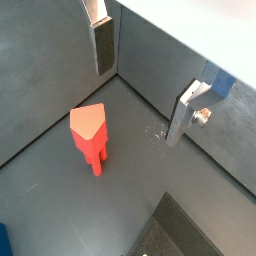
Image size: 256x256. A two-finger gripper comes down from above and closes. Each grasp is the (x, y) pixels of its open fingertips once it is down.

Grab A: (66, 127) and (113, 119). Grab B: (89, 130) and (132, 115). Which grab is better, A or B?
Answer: A

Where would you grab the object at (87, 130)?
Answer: [[68, 146], [114, 128]]

